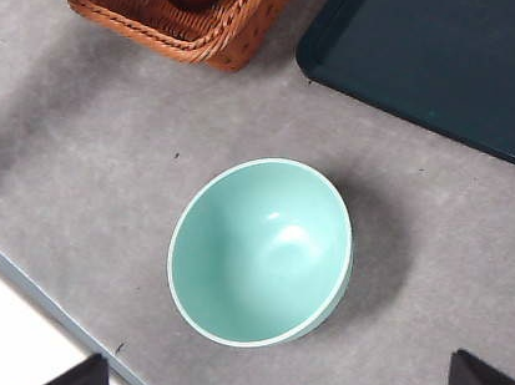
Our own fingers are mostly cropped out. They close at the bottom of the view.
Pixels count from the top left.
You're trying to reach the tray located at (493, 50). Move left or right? Right.
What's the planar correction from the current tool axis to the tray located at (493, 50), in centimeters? 14.4 centimeters to the right, then 5.1 centimeters up.
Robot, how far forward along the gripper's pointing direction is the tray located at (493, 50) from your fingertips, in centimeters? 29.7 centimeters.
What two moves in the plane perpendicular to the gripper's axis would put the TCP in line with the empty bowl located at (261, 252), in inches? 0.5 inches to the left, then 3.2 inches down.
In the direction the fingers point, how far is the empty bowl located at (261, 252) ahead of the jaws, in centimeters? 25.9 centimeters.
